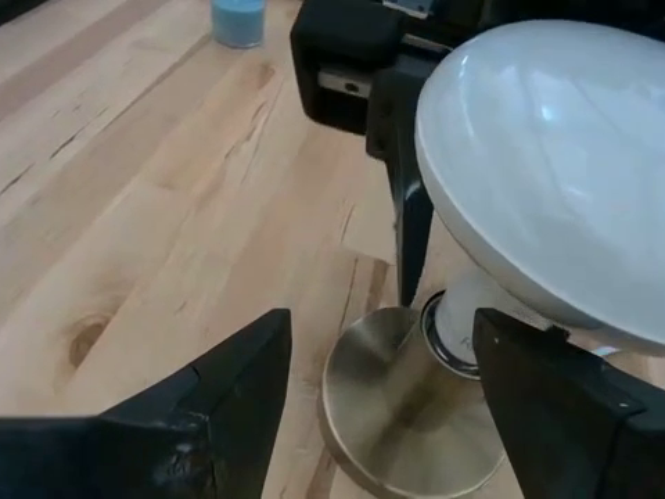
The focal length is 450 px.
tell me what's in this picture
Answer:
a robot gripper is close to a lamp-like object with a rounded white top and a round metallic base on a wooden surface, with a small blue item in the background.
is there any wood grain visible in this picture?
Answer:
yes, you can see wood grain in the picture.
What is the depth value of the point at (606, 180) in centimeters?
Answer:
7.8 cm, roughly.
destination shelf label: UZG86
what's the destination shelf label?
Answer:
the destination shelf label is UZG86.
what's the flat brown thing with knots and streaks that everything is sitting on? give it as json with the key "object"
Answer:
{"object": "wooden tabletop"}
